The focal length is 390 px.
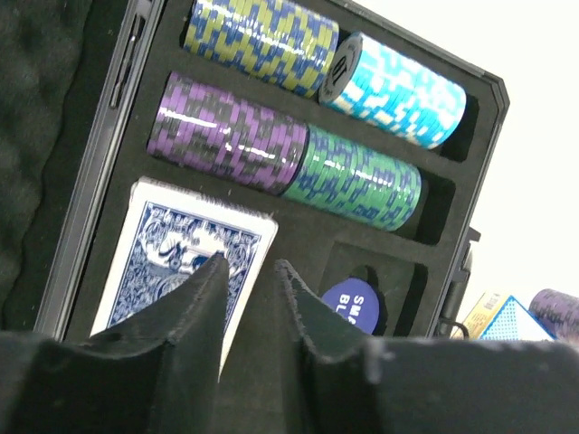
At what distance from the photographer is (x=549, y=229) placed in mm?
342

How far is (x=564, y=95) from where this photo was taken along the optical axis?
0.329 meters

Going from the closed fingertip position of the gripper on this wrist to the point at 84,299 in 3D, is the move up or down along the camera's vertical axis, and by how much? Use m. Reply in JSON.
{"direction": "down", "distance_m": 0.020}

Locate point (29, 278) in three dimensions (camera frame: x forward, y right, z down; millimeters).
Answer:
(167, -117, 28)

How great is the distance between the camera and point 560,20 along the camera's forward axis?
1.042 feet

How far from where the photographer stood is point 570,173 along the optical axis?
34.2 cm

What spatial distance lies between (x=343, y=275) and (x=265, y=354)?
65 mm

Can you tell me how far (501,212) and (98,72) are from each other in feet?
0.994

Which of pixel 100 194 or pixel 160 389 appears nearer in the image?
pixel 160 389

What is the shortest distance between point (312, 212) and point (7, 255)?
0.144 meters

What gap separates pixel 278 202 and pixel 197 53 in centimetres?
8.0

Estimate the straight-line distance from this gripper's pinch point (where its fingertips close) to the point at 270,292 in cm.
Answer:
6.0

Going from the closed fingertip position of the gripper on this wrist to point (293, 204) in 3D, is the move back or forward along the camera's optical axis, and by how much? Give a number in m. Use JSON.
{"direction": "forward", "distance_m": 0.055}

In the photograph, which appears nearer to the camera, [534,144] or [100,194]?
[100,194]

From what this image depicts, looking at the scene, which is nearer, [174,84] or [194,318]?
[194,318]

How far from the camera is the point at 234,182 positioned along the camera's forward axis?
0.192 m

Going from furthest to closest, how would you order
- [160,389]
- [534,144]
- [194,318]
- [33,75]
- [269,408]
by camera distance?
[534,144]
[269,408]
[33,75]
[194,318]
[160,389]

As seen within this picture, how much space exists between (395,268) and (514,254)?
0.150 meters

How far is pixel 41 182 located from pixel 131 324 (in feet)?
0.404

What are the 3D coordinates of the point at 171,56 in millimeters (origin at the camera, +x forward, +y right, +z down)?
(177, -54, -74)

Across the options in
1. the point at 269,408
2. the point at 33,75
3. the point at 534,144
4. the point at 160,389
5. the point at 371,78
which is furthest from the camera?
the point at 534,144

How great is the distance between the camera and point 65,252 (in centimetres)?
16.8

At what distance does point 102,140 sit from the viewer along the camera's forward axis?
169 mm

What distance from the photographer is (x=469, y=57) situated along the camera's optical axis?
0.961 feet

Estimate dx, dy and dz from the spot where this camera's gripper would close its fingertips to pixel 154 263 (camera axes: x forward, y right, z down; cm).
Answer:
(2.6, -4.6, 0.3)

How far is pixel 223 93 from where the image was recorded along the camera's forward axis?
0.178m

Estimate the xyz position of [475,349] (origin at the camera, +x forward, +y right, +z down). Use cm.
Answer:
(3.3, 1.5, 1.1)
